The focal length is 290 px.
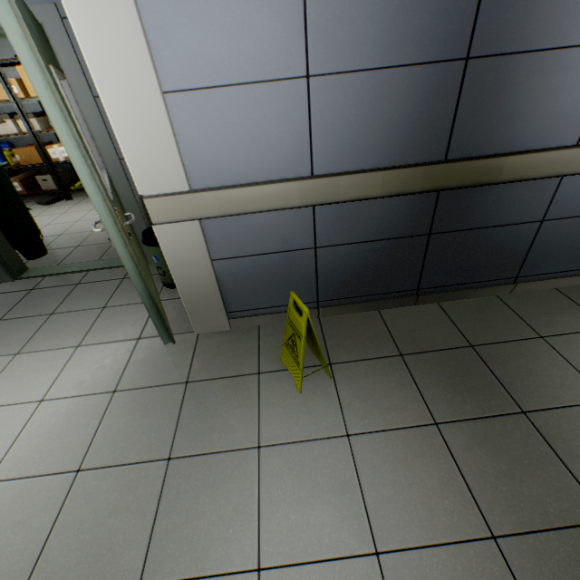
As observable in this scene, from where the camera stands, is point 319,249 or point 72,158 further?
point 319,249

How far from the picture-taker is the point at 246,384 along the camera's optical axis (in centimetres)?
195

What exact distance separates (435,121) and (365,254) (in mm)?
877

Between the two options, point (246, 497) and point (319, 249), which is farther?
point (319, 249)

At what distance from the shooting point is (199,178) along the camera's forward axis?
170 cm

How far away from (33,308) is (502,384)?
403cm

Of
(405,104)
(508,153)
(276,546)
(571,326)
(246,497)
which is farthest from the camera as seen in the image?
(571,326)

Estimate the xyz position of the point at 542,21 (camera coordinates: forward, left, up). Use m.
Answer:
(1.41, -1.23, 1.30)

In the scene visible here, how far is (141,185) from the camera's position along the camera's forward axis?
1.67 m

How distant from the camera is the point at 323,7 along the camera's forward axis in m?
1.31

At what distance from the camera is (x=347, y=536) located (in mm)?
1276

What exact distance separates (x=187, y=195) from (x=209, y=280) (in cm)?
62

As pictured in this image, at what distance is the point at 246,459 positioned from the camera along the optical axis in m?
1.57

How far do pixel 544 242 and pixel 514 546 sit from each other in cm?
199

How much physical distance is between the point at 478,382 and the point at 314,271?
1.27 meters

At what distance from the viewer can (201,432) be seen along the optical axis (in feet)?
5.61

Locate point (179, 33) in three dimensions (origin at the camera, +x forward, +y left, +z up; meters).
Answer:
(1.32, 0.50, 1.17)

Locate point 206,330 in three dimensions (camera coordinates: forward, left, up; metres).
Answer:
(2.37, 0.69, -0.33)

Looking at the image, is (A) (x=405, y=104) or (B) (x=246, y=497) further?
(A) (x=405, y=104)

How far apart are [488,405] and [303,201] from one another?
1626 mm

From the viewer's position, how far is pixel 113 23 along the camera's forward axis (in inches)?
49.7

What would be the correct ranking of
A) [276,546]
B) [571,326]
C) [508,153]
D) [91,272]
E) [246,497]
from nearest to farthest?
[276,546]
[246,497]
[508,153]
[571,326]
[91,272]

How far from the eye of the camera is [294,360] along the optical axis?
1837 mm
